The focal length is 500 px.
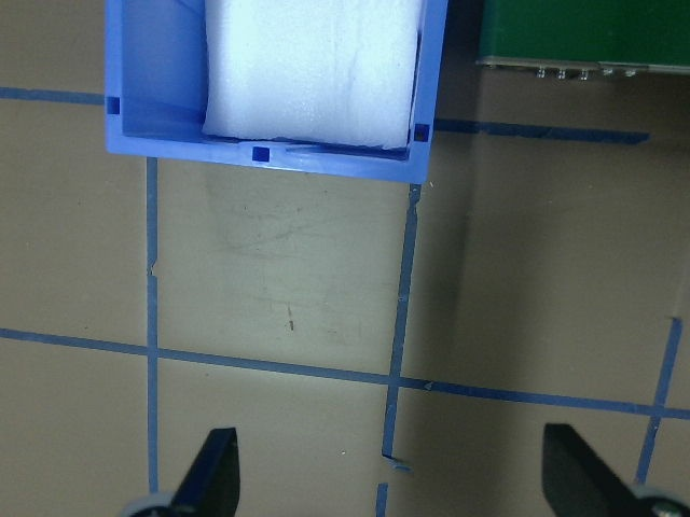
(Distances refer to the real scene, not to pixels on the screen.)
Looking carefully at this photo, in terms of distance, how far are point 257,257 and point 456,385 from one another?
220mm

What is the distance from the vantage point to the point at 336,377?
0.48 metres

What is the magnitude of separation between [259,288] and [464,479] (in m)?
0.27

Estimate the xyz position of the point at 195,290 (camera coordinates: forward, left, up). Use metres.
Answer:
(0.472, 0.146, -0.031)

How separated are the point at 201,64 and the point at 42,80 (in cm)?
15.8

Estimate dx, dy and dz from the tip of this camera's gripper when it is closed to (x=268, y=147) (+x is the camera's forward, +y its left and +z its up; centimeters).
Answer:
(13.8, 6.0, 12.5)

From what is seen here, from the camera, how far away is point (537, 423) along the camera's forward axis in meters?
0.47

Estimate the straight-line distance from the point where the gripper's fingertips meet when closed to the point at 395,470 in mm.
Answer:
366

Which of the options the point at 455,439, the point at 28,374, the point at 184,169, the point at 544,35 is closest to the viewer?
the point at 544,35

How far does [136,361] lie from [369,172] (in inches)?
13.21

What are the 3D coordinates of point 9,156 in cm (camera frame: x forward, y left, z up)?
(46.1, 31.7, 9.4)

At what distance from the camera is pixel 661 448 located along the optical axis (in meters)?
0.46

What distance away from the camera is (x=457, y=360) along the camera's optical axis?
0.46m

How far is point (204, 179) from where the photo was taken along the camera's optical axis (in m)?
0.45

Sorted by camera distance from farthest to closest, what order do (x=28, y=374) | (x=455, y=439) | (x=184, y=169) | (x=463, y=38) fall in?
(x=28, y=374)
(x=455, y=439)
(x=184, y=169)
(x=463, y=38)

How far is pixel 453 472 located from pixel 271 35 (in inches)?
16.90

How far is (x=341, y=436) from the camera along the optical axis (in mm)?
490

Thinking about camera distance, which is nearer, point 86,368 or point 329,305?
point 329,305

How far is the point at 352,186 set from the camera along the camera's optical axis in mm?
435

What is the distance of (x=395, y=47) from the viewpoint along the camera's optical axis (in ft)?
1.27

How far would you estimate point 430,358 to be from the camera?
0.46m

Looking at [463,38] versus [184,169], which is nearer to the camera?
[463,38]

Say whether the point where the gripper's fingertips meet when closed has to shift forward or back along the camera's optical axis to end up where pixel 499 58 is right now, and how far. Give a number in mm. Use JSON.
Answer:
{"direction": "forward", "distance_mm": 181}

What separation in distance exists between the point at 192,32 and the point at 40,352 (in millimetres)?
352

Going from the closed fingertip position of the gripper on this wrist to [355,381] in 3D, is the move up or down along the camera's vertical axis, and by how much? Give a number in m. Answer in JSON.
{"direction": "down", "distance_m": 0.060}

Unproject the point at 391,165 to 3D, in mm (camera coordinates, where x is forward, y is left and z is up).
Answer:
(294, -25, 55)

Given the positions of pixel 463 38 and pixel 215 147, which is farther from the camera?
pixel 463 38
